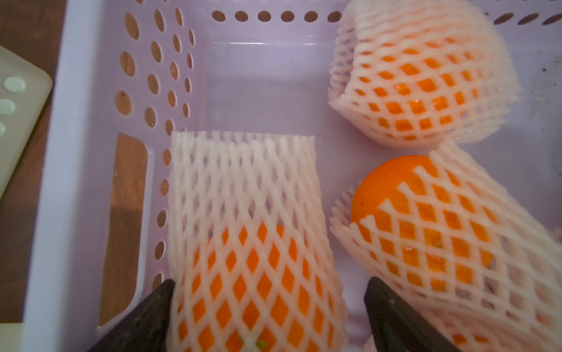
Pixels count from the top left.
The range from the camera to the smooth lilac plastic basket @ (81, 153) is 6.2 centimeters.
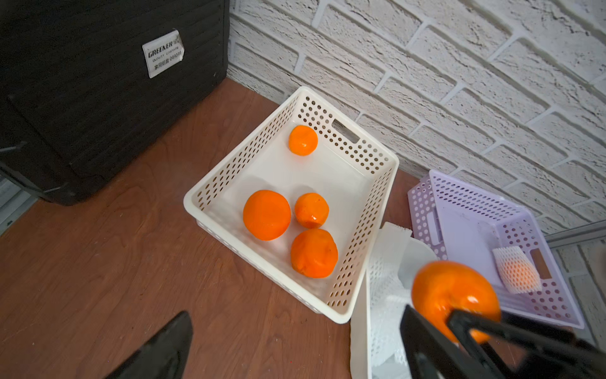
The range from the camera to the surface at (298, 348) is 30.9 centimeters.
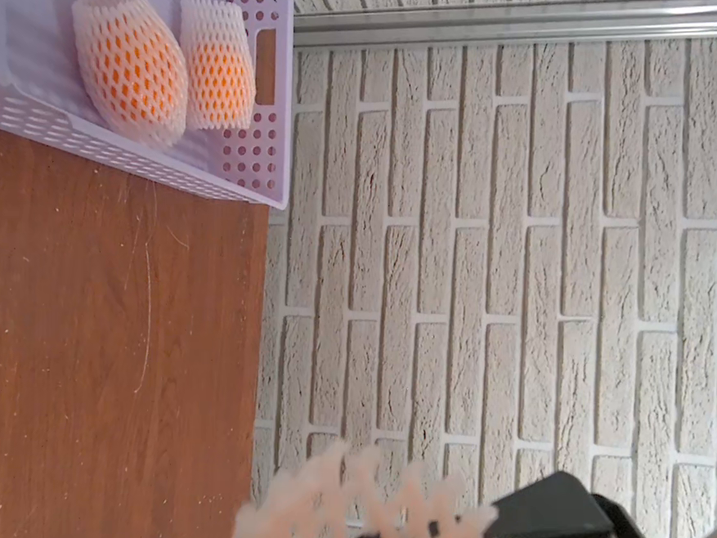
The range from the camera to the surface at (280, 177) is 53.4 centimeters.
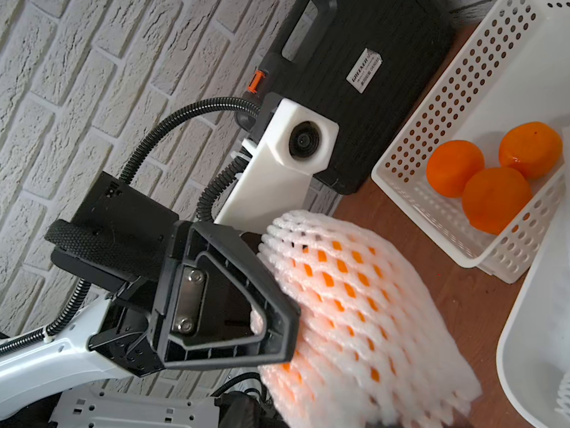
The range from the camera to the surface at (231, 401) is 51.1 centimeters.
